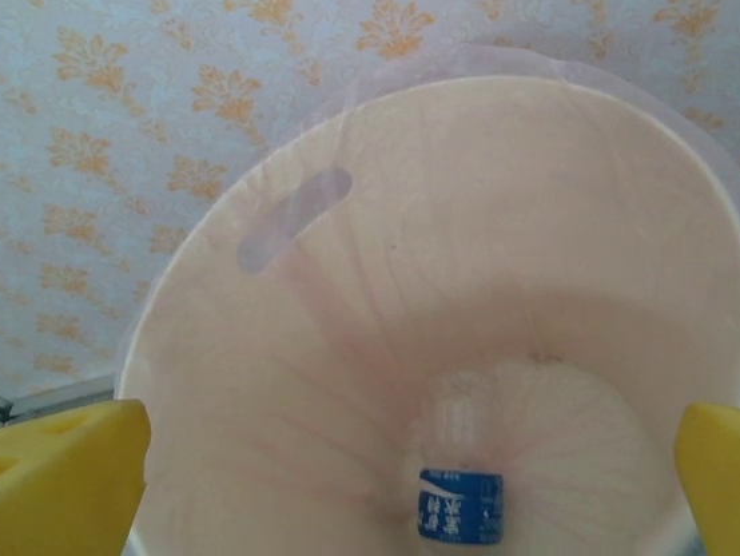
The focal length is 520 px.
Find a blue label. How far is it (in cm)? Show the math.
Position in the image: (458, 484)
Opposite edges: (418, 505), (502, 510)
Span in the image = √((502 − 418)² + (510 − 505)²) = 84 px
Physical span ≈ 6.8 cm
Distance = focal length × physical span ÷ span in the image = 520 × 6.8 ÷ 84 = 42.1 cm
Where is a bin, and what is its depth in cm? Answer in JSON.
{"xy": [381, 302], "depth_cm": 39.7}
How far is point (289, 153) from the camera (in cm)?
30.3
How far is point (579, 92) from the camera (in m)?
0.248
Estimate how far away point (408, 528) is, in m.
0.429
